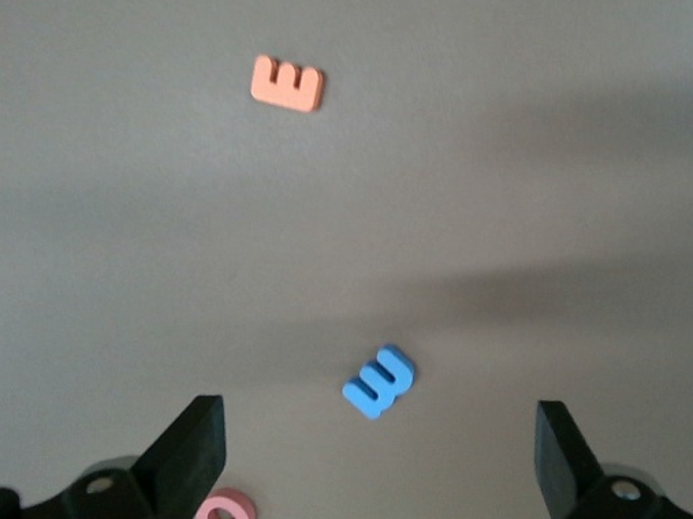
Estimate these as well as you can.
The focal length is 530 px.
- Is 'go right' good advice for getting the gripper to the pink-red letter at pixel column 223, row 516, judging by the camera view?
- no
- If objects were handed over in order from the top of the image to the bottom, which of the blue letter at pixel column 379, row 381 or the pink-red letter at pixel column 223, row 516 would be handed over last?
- the pink-red letter
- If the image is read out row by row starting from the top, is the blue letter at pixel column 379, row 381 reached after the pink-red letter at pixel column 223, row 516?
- no
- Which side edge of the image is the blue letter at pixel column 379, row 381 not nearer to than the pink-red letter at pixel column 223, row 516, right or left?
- left
